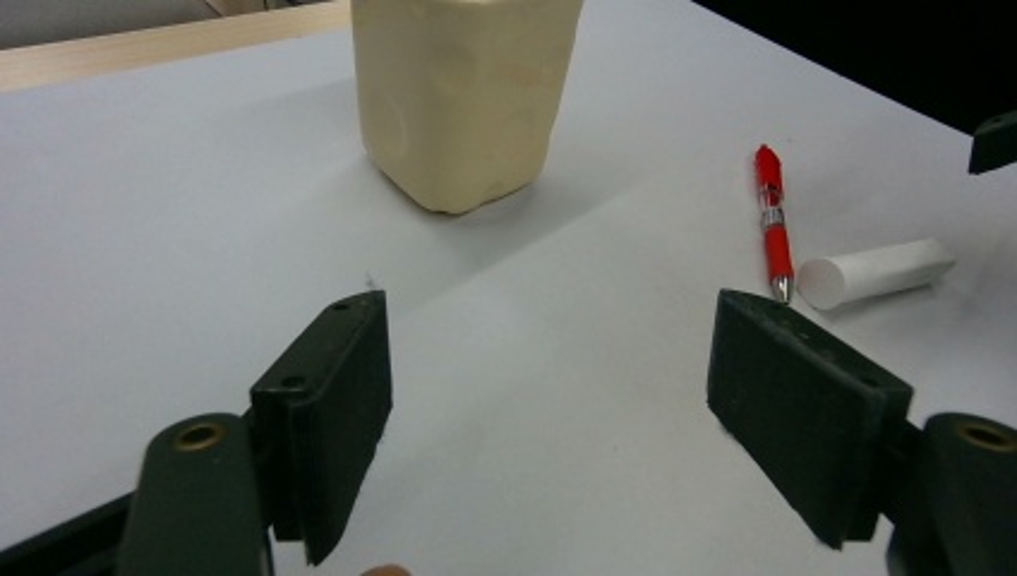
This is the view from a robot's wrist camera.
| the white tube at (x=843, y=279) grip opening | 2.2 cm. |
